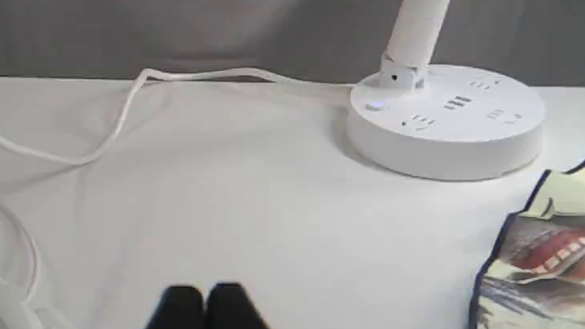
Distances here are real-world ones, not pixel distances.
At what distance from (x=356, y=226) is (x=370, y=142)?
3.71 inches

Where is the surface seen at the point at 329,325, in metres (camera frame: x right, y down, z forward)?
(0.020, 0.088, 0.405)

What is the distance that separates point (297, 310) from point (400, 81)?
0.242m

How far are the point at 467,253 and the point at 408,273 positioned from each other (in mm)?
44

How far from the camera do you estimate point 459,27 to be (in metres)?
1.250

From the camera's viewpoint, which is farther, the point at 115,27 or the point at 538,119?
the point at 115,27

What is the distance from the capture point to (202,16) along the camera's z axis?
1.275 metres

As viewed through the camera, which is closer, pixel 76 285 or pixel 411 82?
pixel 76 285

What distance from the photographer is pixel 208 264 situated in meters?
0.448

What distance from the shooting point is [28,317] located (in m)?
0.327

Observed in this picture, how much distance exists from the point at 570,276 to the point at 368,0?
34.04 inches

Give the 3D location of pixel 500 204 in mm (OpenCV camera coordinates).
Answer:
(140, 27, 518)

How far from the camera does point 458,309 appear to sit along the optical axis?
421mm

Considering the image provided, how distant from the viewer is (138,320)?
40.1 centimetres

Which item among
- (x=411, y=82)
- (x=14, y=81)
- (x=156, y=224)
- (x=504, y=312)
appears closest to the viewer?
(x=504, y=312)

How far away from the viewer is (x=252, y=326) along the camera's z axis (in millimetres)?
100

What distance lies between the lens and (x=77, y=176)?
0.539 metres

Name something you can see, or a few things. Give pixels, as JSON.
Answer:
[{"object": "white cord", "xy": [48, 156]}]
